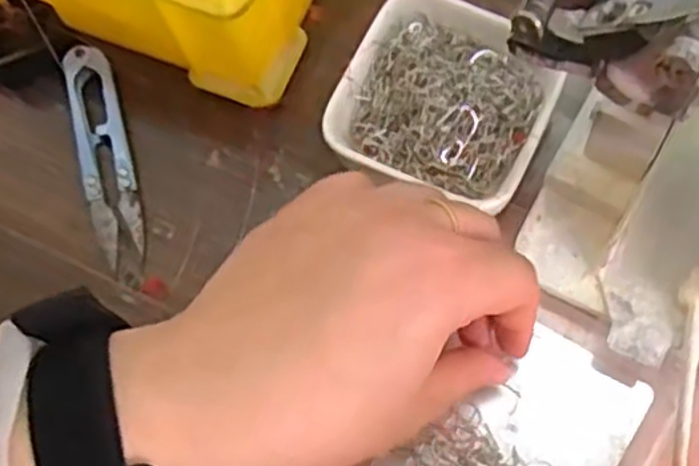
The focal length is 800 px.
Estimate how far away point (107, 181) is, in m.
0.334
